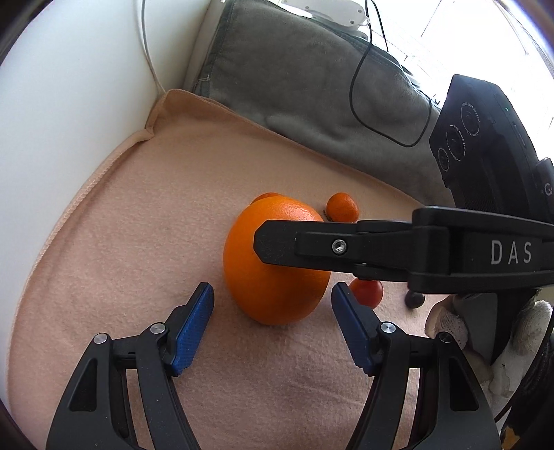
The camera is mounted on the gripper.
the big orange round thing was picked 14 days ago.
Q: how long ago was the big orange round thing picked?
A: 14 days ago
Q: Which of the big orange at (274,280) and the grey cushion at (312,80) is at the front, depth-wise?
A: big orange
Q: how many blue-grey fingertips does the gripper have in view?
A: two fingertips
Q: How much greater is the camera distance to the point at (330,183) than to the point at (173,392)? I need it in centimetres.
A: 22.8
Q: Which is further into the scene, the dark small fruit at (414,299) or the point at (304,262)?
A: dark small fruit at (414,299)
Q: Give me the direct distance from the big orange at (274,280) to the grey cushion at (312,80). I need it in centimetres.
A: 26.2
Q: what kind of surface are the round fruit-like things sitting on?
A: they're on a plain brown, tan-looking surface.
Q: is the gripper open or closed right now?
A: it's open, with a gap between its fingers.
